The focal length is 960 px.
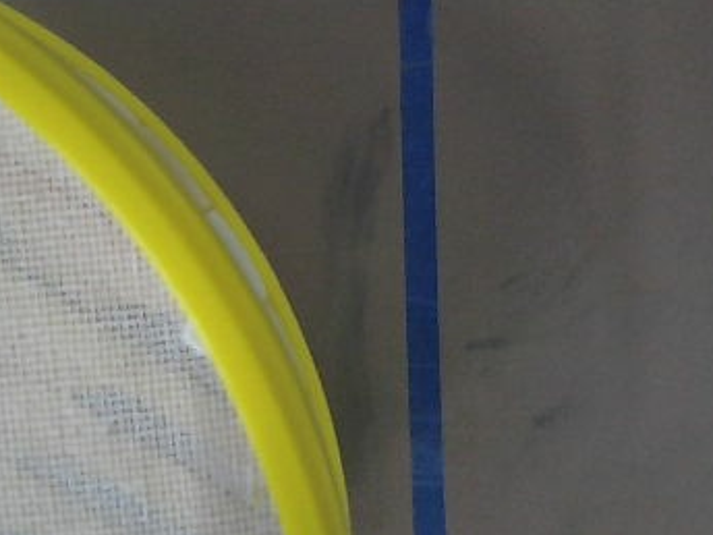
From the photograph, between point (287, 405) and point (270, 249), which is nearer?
point (287, 405)

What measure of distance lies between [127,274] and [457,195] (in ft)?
0.552

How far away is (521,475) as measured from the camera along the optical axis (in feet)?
1.006

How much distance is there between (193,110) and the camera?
28.9 cm

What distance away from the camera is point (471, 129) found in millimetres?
299

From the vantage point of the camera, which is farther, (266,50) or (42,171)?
(266,50)

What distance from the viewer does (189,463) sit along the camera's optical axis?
15.0 cm

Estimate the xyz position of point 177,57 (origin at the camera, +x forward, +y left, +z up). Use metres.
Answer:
(0.288, 0.055, 0.064)

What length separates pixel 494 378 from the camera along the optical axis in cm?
30.4

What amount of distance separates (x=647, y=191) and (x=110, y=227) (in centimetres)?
20.6

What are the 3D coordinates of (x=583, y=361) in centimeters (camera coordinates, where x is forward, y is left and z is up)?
(30.7, -7.0, -2.9)

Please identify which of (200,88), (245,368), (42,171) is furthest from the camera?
(200,88)

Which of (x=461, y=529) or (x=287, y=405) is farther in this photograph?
(x=461, y=529)

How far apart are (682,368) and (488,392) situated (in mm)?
61

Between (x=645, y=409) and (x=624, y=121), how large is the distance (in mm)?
90

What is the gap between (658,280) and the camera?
30.8 centimetres

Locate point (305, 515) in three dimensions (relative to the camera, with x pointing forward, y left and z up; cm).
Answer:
(11.9, 0.6, -3.1)

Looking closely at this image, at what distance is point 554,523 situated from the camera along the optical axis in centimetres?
30.9

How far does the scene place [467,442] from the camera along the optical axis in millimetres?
304

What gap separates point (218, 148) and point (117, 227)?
149 millimetres

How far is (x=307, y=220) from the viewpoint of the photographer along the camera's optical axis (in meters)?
0.295

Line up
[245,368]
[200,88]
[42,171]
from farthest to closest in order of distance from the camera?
1. [200,88]
2. [42,171]
3. [245,368]
